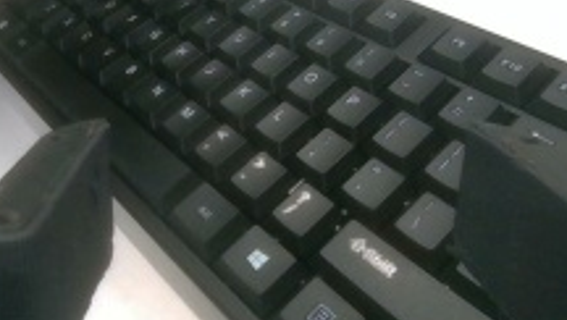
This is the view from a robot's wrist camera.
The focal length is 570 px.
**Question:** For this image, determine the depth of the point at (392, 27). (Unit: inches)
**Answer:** 8.0 in

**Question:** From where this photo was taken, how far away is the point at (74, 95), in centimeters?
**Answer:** 21.9 cm

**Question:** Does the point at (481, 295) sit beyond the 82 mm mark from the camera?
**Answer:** Yep

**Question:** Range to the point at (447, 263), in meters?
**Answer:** 0.153 m

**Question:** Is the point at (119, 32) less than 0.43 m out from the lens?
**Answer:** Yep

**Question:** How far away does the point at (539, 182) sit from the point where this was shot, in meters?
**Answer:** 0.080 m

